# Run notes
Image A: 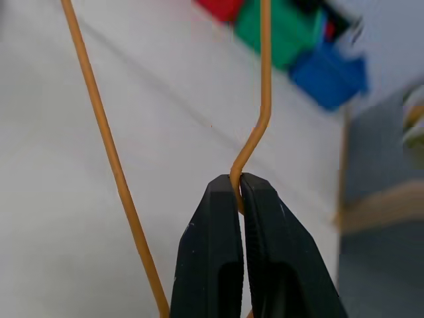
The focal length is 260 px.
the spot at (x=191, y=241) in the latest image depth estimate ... 65 mm
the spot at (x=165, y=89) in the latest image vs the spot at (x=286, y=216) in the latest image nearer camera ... The spot at (x=286, y=216) in the latest image
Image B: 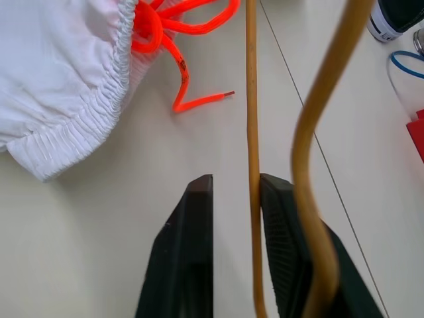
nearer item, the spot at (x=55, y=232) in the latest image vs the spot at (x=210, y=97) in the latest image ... The spot at (x=55, y=232) in the latest image
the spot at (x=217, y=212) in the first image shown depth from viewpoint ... 69 mm
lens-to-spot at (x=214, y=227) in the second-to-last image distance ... 65 mm
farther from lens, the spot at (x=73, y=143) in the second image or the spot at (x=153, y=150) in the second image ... The spot at (x=153, y=150) in the second image
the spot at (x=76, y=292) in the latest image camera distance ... 138 mm
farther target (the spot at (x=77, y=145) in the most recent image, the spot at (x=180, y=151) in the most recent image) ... The spot at (x=180, y=151) in the most recent image
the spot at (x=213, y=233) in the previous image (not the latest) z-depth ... 64 mm
